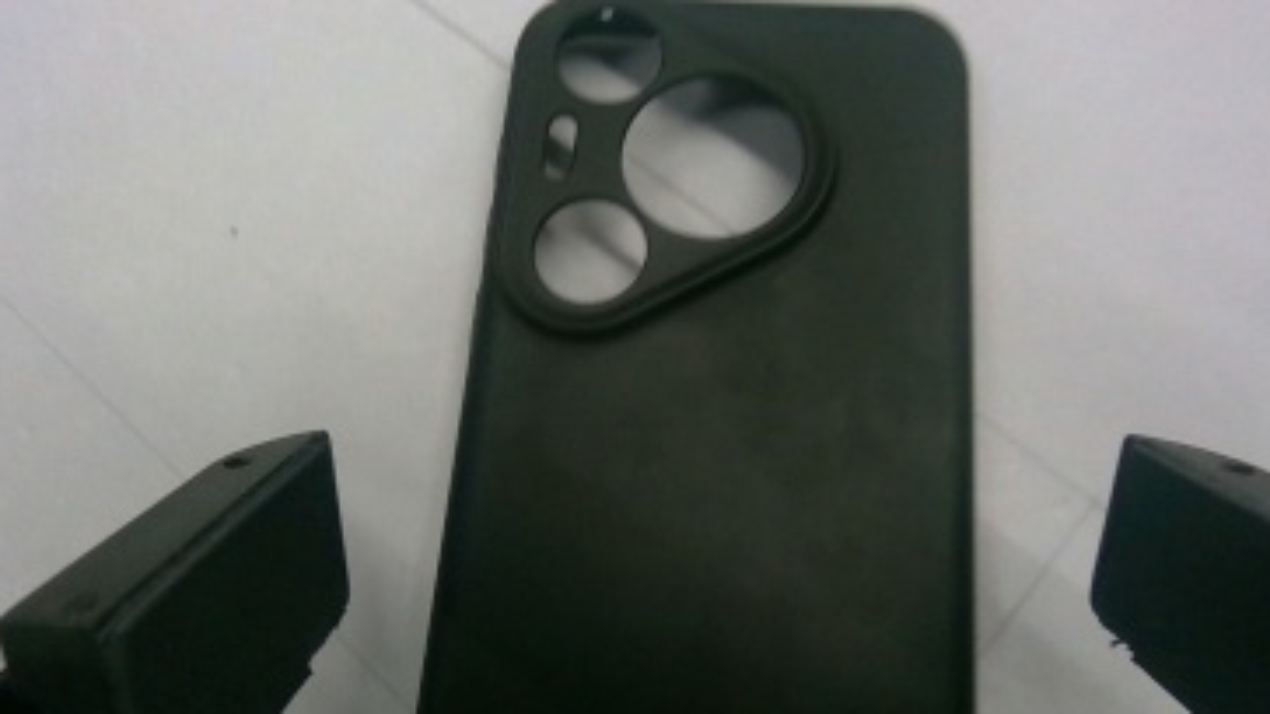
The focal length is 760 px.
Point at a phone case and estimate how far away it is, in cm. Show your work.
Location: (711, 526)
Opposite edges: (463, 420), (970, 420)
Span in pixels = 970 - 463 = 507 px
True span ≈ 7.8 cm
Depth = focal length * true span / span in pixels = 760 * 7.8 / 507 = 11.7 cm
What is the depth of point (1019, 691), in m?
0.111
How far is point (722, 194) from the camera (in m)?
0.133
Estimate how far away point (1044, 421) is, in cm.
12.0
